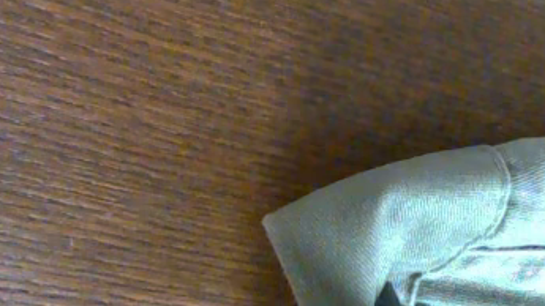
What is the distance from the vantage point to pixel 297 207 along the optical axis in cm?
10.0

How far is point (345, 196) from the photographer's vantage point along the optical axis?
0.100m

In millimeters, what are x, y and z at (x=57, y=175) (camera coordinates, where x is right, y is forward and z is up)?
(-38, 99, -4)

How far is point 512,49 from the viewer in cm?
11.0

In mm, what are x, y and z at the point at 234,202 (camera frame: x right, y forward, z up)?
(-7, 105, -10)

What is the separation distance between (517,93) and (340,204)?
0.168ft

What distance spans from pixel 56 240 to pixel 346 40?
0.219ft

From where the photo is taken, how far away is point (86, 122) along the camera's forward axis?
9.9cm

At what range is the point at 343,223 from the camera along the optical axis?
0.096 m

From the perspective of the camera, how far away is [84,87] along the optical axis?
98mm

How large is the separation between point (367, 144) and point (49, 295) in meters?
0.067

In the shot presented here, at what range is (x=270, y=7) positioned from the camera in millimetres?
101

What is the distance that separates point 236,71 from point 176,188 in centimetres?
2.5

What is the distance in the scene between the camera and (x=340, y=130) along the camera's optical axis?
4.19 inches

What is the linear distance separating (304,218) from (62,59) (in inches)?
2.04

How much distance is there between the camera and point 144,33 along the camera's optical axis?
0.098 metres

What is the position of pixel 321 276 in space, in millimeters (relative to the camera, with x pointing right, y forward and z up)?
(9, 88, -21)
